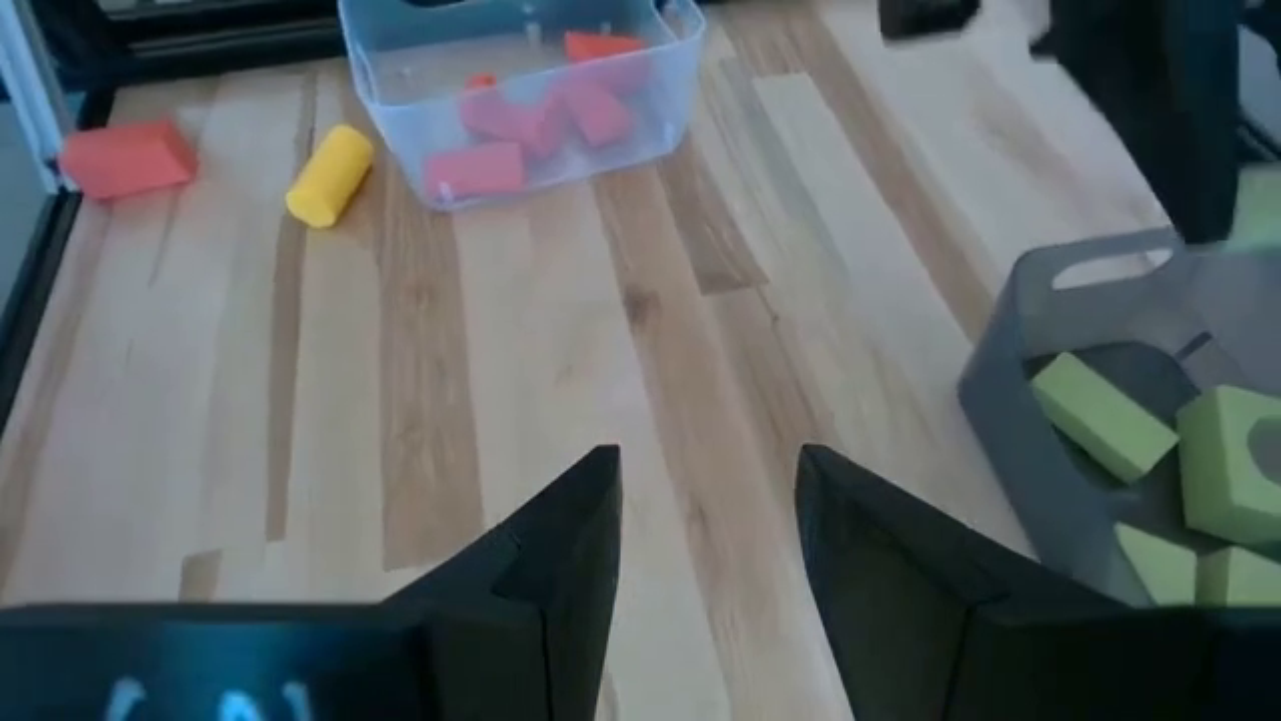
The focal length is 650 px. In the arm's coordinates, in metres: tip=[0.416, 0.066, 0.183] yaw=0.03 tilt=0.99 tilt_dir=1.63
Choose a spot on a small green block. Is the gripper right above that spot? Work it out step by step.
Small green block: pixel (1237, 581)
Where the gripper would land: (699, 684)
Gap right in the image: about 0.204 m
Gap up in the image: about 0.027 m
Image right, in the arm's axes = (cos(yaw), sin(yaw)) = (cos(0.03), sin(0.03)) = (1.000, 0.030)
Image up, in the arm's axes = (-sin(yaw), cos(yaw)) = (-0.030, 1.000)
Move = gap right * image right + gap up * image up = 0.204 * (1.000, 0.030) + 0.027 * (-0.030, 1.000) = (0.203, 0.033) m
Goal = tip + move = (0.416, 0.066) + (0.203, 0.033) = (0.619, 0.099) m
Distance to move = sqrt(0.203^2 + 0.033^2) = 0.206 m
Lined up (within 0.02 m)? 0.206 >= 0.02, so no
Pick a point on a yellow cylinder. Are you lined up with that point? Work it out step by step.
Yellow cylinder: pixel (331, 177)
Where the gripper would land: (699, 684)
Gap right in the image: about -0.208 m
Gap up in the image: about 0.270 m
Image right, in the arm's axes = (cos(yaw), sin(yaw)) = (cos(0.03), sin(0.03)) = (1.000, 0.030)
Image up, in the arm's axes = (-sin(yaw), cos(yaw)) = (-0.030, 1.000)
Move = gap right * image right + gap up * image up = -0.208 * (1.000, 0.030) + 0.270 * (-0.030, 1.000) = (-0.216, 0.264) m
Goal = tip + move = (0.416, 0.066) + (-0.216, 0.264) = (0.200, 0.330) m
Distance to move = sqrt((-0.216)^2 + 0.264^2) = 0.341 m
Lined up (within 0.02 m)? 0.341 >= 0.02, so no
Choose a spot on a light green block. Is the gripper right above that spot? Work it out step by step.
Light green block: pixel (1101, 419)
Where the gripper would land: (699, 684)
Gap right in the image: about 0.193 m
Gap up in the image: about 0.106 m
Image right, in the arm's axes = (cos(yaw), sin(yaw)) = (cos(0.03), sin(0.03)) = (1.000, 0.030)
Image up, in the arm's axes = (-sin(yaw), cos(yaw)) = (-0.030, 1.000)
Move = gap right * image right + gap up * image up = 0.193 * (1.000, 0.030) + 0.106 * (-0.030, 1.000) = (0.190, 0.112) m
Goal = tip + move = (0.416, 0.066) + (0.190, 0.112) = (0.606, 0.178) m
Distance to move = sqrt(0.190^2 + 0.112^2) = 0.221 m
Lined up (within 0.02 m)? 0.221 >= 0.02, so no
